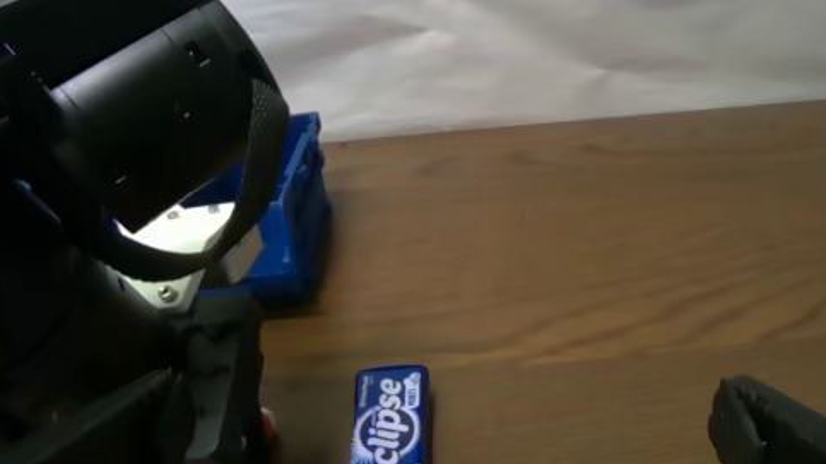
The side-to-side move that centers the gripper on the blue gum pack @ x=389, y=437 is 0.034 metres to the left.
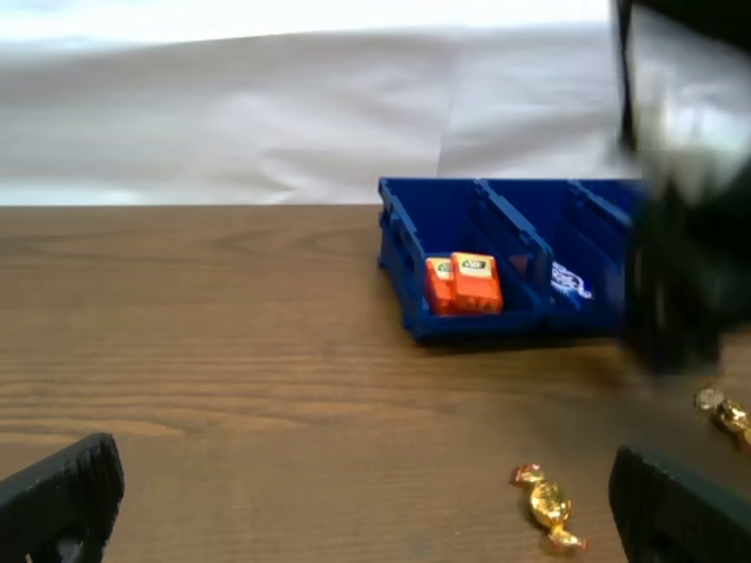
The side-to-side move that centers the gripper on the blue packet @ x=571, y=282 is 0.174 metres to the right.
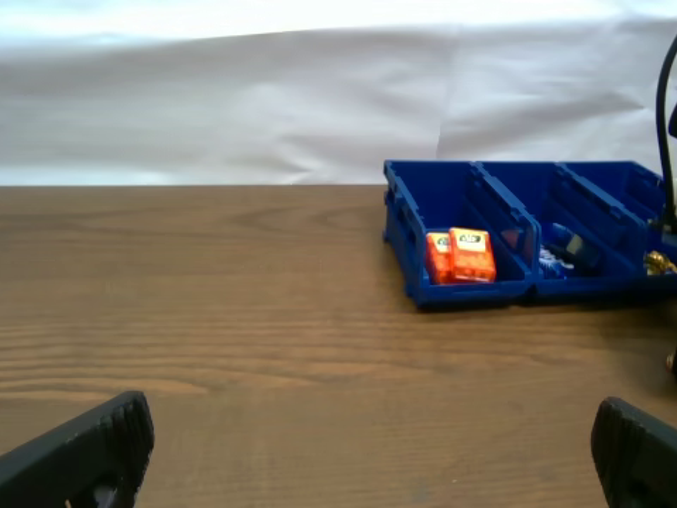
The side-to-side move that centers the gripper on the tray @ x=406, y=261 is 0.021 metres to the right.
